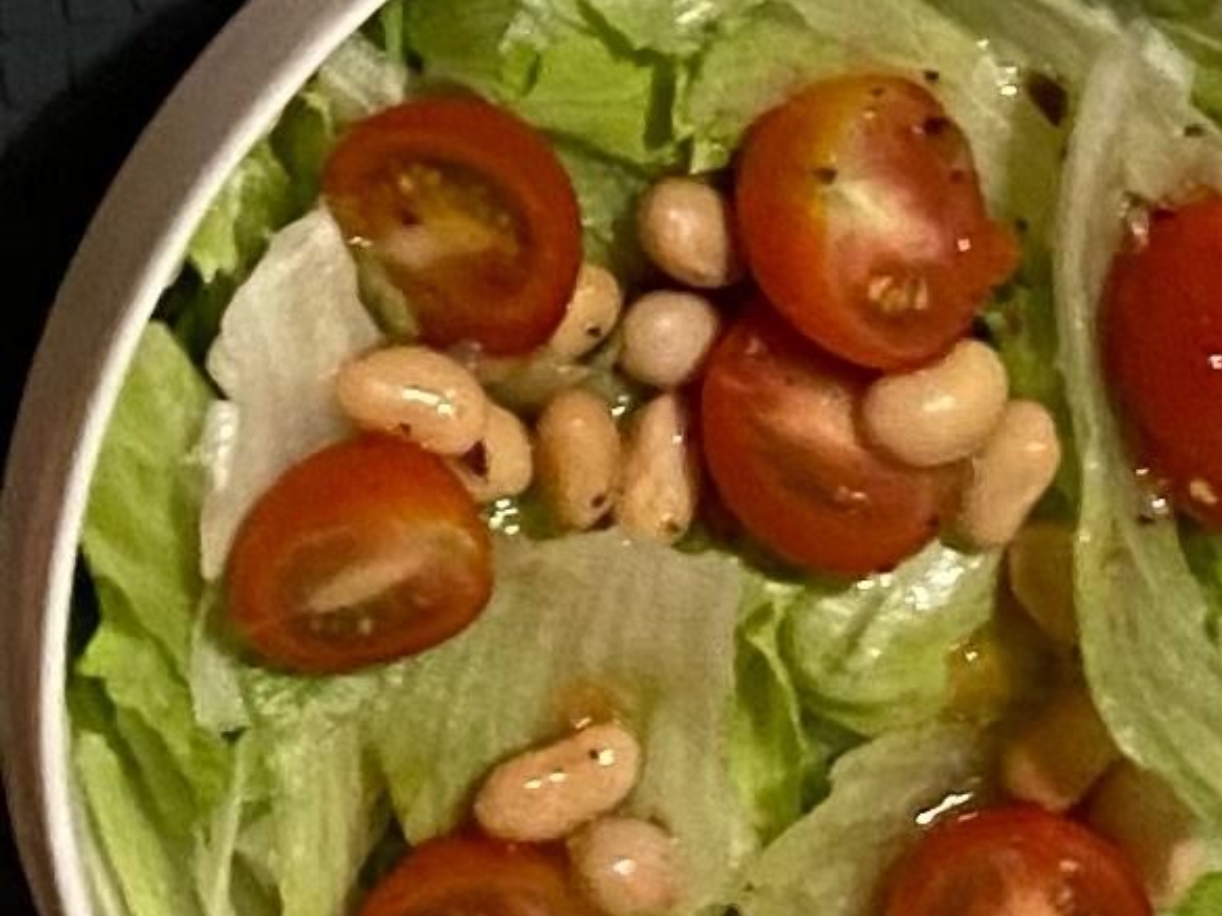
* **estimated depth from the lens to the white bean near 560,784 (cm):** 36
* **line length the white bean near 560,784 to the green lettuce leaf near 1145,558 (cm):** 6
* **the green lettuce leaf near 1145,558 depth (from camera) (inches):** 15
